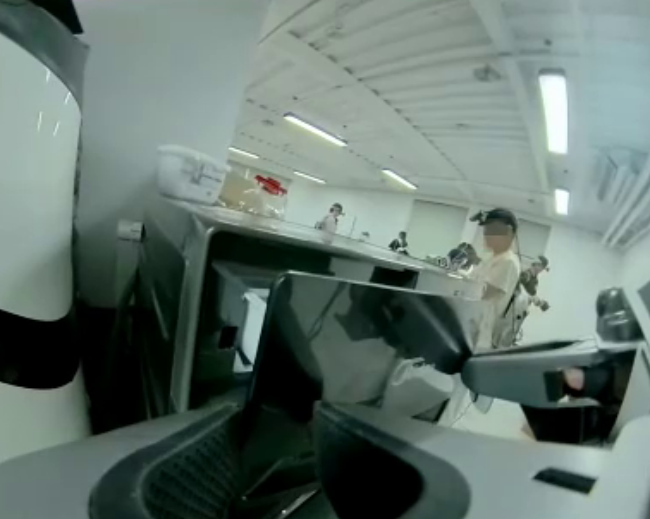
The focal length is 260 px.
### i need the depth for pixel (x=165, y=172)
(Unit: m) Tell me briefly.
Maybe 0.42 meters.

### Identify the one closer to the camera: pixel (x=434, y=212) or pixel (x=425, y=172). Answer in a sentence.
The closer one is pixel (x=425, y=172).

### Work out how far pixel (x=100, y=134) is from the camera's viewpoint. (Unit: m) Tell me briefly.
Depth: 0.92 meters.

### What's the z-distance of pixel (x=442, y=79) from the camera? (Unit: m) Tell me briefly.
2.10 meters, roughly.

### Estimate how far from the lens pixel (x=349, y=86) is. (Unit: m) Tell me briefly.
Approximately 2.61 meters.

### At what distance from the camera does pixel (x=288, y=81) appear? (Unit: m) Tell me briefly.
2.70 meters, roughly.

